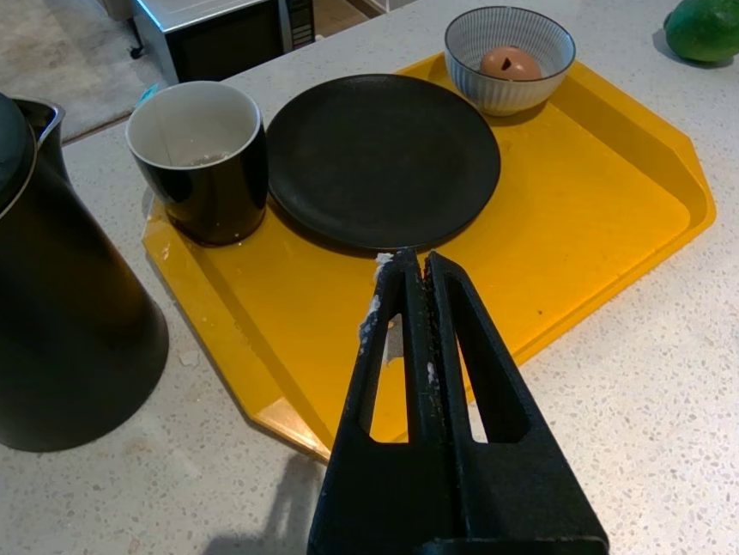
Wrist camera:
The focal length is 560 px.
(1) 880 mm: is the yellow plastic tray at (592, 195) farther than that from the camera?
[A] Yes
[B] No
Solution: B
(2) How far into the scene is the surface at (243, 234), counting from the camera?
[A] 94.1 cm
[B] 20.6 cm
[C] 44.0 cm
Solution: C
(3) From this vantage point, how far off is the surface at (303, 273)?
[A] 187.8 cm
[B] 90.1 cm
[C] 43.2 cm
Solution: C
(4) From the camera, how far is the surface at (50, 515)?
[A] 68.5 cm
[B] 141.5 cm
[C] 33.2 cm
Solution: C
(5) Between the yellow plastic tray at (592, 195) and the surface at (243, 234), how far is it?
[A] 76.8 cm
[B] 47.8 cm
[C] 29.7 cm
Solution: C
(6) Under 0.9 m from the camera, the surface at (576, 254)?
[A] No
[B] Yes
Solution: B
